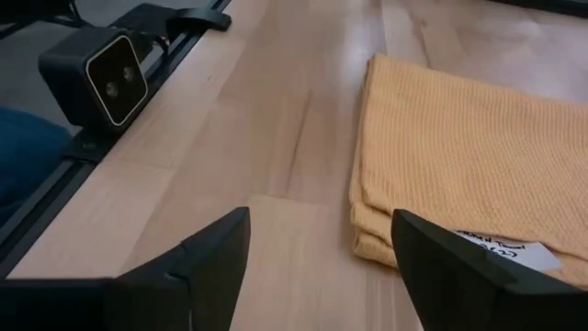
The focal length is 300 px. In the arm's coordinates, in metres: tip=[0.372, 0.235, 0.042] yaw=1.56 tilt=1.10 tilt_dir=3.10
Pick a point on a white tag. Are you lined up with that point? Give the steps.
White tag: at (529, 254)
Going straight down, the gripper lands at: (311, 274)
Gap right in the image: about 0.121 m
Gap up in the image: about 0.014 m
Image right, in the arm's axes = (cos(yaw), sin(yaw)) = (cos(1.56), sin(1.56)) = (0.011, 1.000)
Image up, in the arm's axes = (-sin(yaw), cos(yaw)) = (-1.000, 0.011)
Move = gap right * image right + gap up * image up = 0.121 * (0.011, 1.000) + 0.014 * (-1.000, 0.011) = (-0.013, 0.121) m
Target = tip + move = (0.372, 0.235) + (-0.013, 0.121) = (0.359, 0.356) m
Length of the move = sqrt((-0.013)^2 + 0.121^2) = 0.122 m
Lined up (within 0.02 m)? 0.122 >= 0.02, so no
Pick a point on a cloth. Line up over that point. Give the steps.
Cloth: at (472, 148)
Going straight down, the gripper lands at: (311, 274)
Gap right in the image: about 0.127 m
Gap up in the image: about 0.103 m
Image right, in the arm's axes = (cos(yaw), sin(yaw)) = (cos(1.56), sin(1.56)) = (0.011, 1.000)
Image up, in the arm's axes = (-sin(yaw), cos(yaw)) = (-1.000, 0.011)
Move = gap right * image right + gap up * image up = 0.127 * (0.011, 1.000) + 0.103 * (-1.000, 0.011) = (-0.102, 0.128) m
Target = tip + move = (0.372, 0.235) + (-0.102, 0.128) = (0.270, 0.363) m
Length of the move = sqrt((-0.102)^2 + 0.128^2) = 0.164 m
Lined up before the move (within 0.02 m)? 0.164 >= 0.02, so no
